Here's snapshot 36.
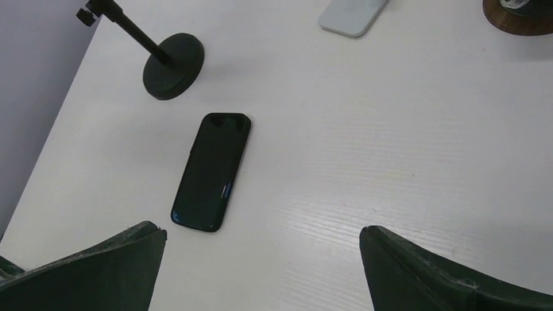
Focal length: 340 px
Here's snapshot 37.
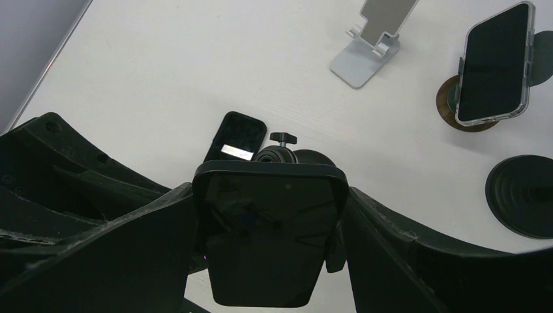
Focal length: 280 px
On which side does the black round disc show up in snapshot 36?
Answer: left
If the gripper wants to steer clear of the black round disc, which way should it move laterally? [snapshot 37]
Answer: left
